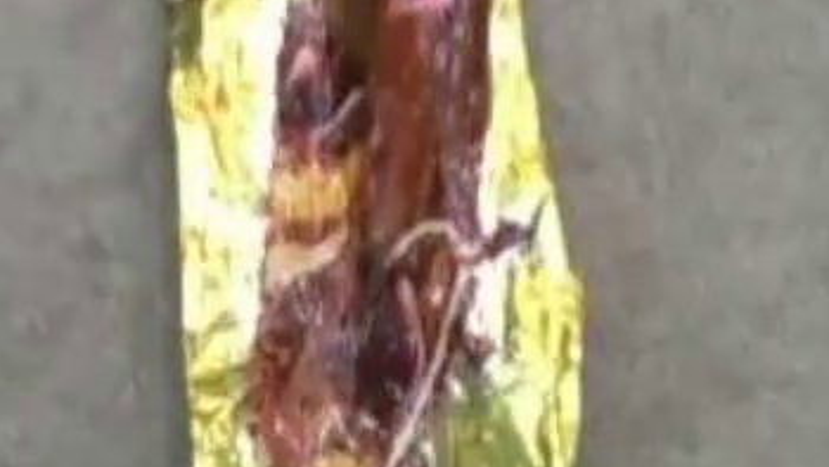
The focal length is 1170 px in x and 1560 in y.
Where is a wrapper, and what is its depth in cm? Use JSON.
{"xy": [370, 77], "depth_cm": 22.2}
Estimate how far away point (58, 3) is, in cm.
24.8
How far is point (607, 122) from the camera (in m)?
0.226
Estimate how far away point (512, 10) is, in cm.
22.2
